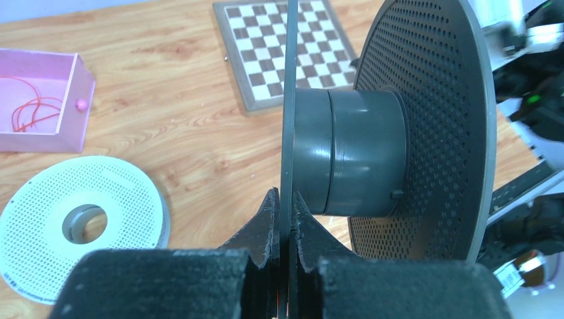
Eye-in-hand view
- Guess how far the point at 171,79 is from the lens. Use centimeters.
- ~57.0 cm
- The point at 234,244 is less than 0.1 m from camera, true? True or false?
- true
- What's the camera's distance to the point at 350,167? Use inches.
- ~5.9 in
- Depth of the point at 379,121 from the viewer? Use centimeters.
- ~15.2 cm
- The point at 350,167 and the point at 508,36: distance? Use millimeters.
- ~209 mm
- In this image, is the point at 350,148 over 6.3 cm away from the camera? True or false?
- true
